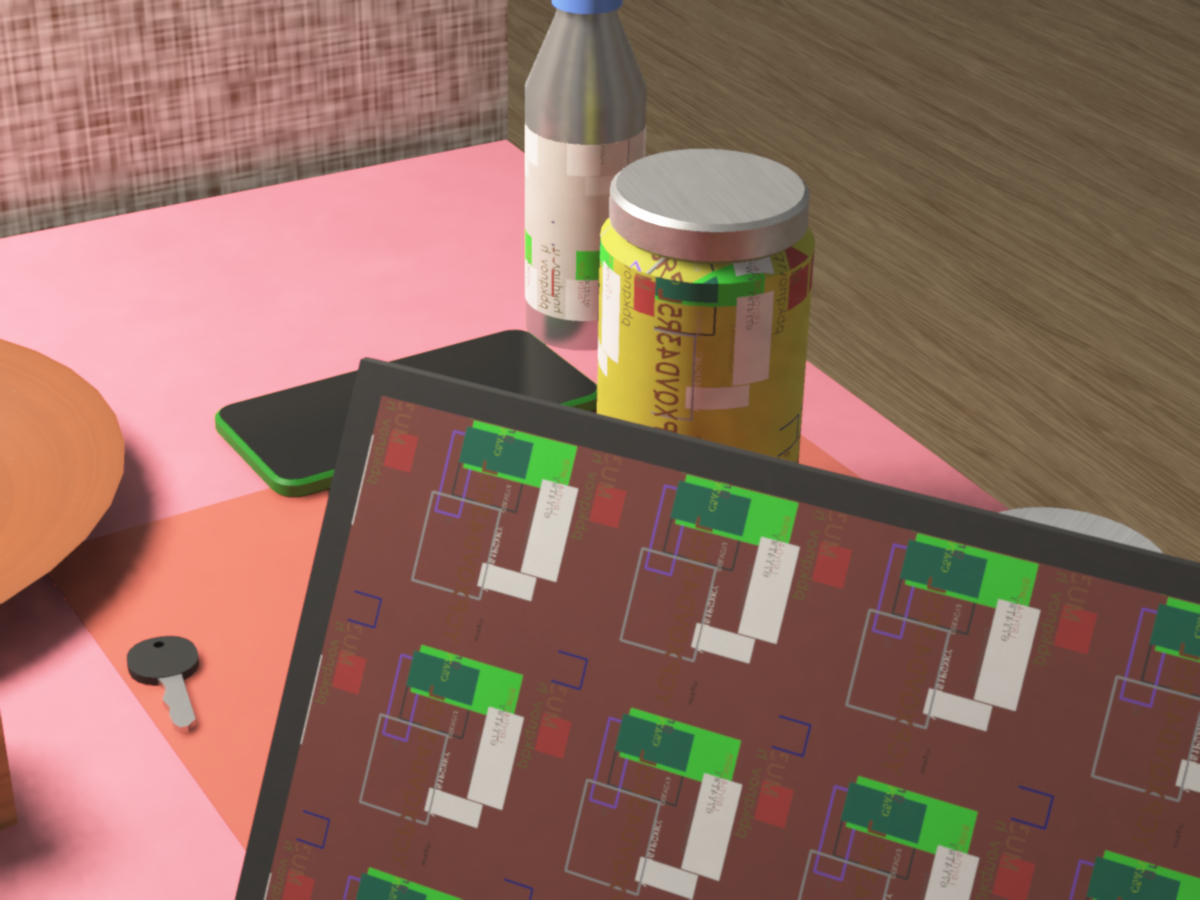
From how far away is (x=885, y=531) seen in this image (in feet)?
1.708

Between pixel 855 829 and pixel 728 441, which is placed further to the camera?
pixel 728 441

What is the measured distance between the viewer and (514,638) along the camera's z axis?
554 mm

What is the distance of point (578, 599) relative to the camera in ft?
1.799

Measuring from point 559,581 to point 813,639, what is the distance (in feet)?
0.224

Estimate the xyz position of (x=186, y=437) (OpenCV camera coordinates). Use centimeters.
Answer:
(-17.2, -0.5, 89.7)

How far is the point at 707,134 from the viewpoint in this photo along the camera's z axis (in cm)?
291.1

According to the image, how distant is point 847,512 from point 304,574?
33.3 cm

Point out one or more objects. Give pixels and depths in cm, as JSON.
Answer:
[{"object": "key", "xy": [167, 673], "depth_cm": 74.7}]

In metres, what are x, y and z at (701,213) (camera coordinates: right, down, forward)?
(0.035, -0.081, 0.741)

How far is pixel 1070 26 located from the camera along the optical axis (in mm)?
3315

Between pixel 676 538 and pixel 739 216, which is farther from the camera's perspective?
pixel 739 216

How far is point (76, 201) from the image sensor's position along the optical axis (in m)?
1.095

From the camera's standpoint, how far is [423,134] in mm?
1179

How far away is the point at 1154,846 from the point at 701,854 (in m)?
0.109

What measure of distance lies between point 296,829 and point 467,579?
83mm

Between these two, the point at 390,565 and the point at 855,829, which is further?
the point at 390,565

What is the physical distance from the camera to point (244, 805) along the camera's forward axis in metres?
0.693
